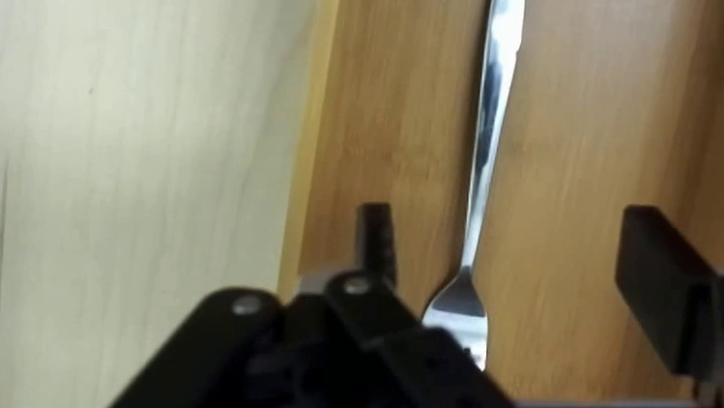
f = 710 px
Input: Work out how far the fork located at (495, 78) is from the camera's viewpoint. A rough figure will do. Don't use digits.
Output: ten inches
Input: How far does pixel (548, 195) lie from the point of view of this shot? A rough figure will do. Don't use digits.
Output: eleven inches
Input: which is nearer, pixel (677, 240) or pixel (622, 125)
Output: pixel (677, 240)
